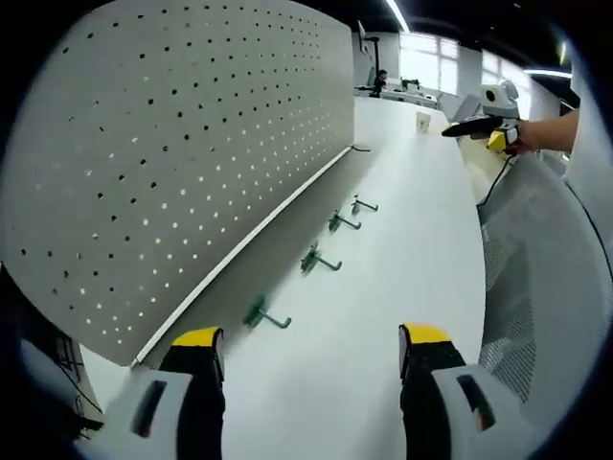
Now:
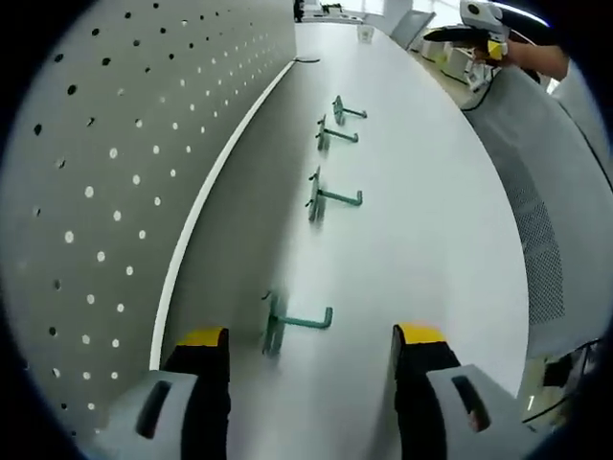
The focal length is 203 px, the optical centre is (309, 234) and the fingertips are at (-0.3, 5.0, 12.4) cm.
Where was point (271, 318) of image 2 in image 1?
[256, 308]
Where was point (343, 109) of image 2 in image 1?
[359, 202]
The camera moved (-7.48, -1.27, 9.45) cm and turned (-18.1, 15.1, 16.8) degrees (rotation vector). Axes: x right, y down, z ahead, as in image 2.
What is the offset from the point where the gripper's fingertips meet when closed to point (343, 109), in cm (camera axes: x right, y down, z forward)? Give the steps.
Same point in image 1: (359, 202)
Lens distortion: noticeable, but triangulation still works here
Without the rotation = (359, 202) rotated by (18.1, -15.1, -16.8) degrees = (285, 126)
Shift in x = 285 - 343 = -58 px
Pixels from centre = 285 - 309 = -24 px
Depth = (focal length * move right - pixels from centre * move ahead) / shift = (203 * (-7.48) - (-24) * 9.45) / (-58) = (-1518.44 - (-226.8)) / (-58) = -1291.64 / (-58) = 22.3 cm
Right of the camera ≈ 4.3 cm
Down from the camera ≈ -16.1 cm
From the fingertips = (right, down, depth) - fingertips = (4.3, -16.1, 22.3) - (-0.3, 5.0, 12.4) = (4.6, -21.1, 9.9) cm
Between the fingers? no
